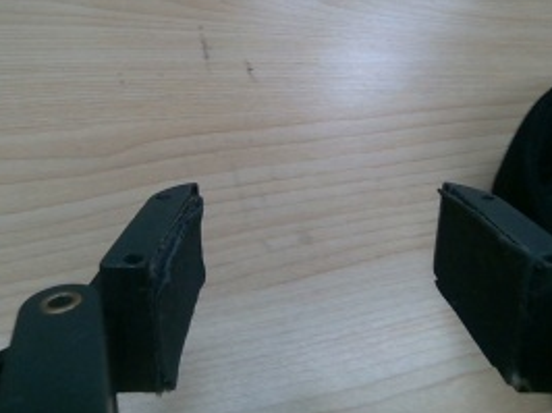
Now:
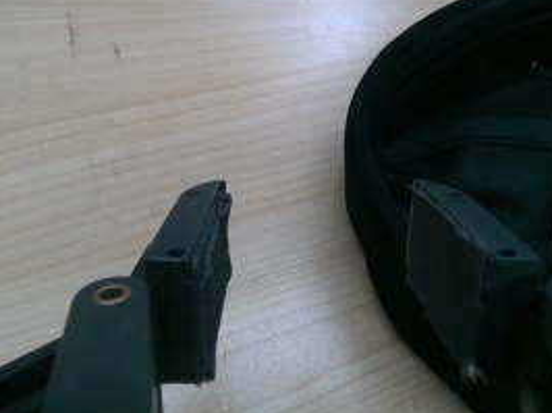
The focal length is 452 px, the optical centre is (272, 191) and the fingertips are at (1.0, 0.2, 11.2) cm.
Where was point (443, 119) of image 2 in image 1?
out of view
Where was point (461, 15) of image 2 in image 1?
out of view
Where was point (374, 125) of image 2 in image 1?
[531, 174]
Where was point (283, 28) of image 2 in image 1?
[407, 62]
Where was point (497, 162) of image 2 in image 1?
out of view
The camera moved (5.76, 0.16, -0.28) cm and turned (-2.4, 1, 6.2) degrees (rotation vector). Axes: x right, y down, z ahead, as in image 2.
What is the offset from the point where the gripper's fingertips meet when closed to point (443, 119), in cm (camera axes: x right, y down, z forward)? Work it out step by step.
In image 1: out of view, so can't triangulate
Depth by eye ≈ 19.4 cm
Right of the camera = (x − centre x) × depth ÷ focal length = (443 − 272) × 19.4 ÷ 452 = 7.3 cm
Down from the camera = (y − centre y) × depth ÷ focal length = (119 − 191) × 19.4 ÷ 452 = -3.1 cm
Offset = (right, down, depth) − fingertips = (7.3, -3.1, 19.4) − (1.0, 0.2, 11.2) = (6.3, -3.3, 8.2) cm
Between the fingers? no
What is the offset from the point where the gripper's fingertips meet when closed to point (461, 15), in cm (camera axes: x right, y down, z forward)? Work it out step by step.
In image 1: out of view, so can't triangulate
Depth by eye ≈ 20.3 cm
Right of the camera = (x − centre x) × depth ÷ focal length = (461 − 272) × 20.3 ÷ 452 = 8.5 cm
Down from the camera = (y − centre y) × depth ÷ focal length = (15 − 191) × 20.3 ÷ 452 = -7.9 cm
Offset = (right, down, depth) − fingertips = (8.5, -7.9, 20.3) − (1.0, 0.2, 11.2) = (7.5, -8.1, 9.1) cm
Between the fingers? no
